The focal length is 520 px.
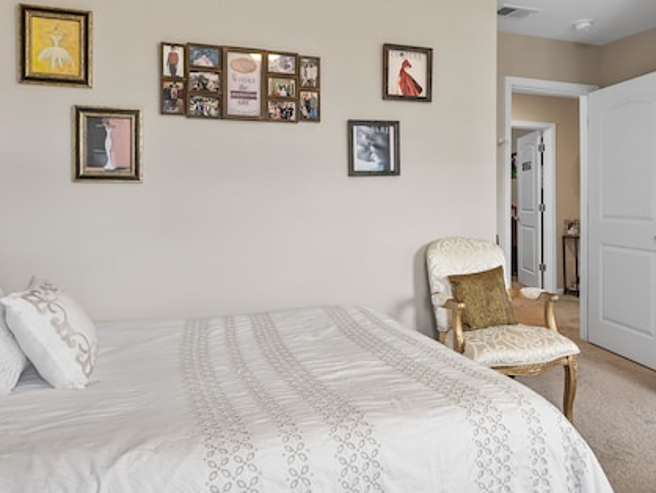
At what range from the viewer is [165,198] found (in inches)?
111

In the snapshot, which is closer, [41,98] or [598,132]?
[41,98]

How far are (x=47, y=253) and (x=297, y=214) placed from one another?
1.25 m

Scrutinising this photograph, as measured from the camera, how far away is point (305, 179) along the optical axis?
3050 millimetres

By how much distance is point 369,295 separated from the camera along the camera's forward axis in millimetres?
3235

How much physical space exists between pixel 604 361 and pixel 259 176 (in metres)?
3.00

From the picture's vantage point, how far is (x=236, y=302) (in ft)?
9.82

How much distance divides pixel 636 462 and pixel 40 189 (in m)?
3.15

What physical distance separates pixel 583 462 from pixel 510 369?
1.22m

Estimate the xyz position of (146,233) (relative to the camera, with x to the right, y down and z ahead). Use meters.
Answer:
(-0.93, -0.08, 2.82)

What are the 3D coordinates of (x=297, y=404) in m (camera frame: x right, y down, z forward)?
(-0.08, 0.45, 1.58)

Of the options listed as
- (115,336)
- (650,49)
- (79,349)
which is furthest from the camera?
(650,49)

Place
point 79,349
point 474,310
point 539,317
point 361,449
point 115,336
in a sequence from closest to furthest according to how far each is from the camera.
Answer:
point 361,449
point 79,349
point 115,336
point 474,310
point 539,317

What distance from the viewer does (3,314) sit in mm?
1839

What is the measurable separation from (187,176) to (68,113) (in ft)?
2.06

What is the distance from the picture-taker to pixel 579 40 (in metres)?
4.29

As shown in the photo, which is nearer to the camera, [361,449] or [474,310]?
[361,449]

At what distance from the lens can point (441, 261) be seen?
125 inches

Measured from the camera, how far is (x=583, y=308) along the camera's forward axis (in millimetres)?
4531

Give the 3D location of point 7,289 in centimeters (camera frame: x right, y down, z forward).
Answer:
(-151, 19, 268)

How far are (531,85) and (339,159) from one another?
2.17 m

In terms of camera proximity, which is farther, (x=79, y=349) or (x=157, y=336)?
(x=157, y=336)

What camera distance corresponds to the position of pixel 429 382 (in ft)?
5.56
